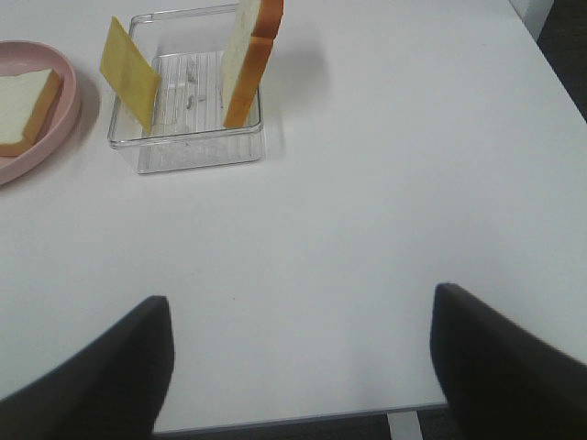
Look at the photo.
Query: How far away from the viewer does pixel column 162, row 75 sit? In m, please.
Result: 0.508 m.
Query: Who's closer to the camera, pixel column 257, row 364 or pixel column 152, row 139?
Result: Pixel column 257, row 364.
Query: Which object has the greater depth, pixel column 29, row 93 or pixel column 576, row 68?
Result: Pixel column 576, row 68.
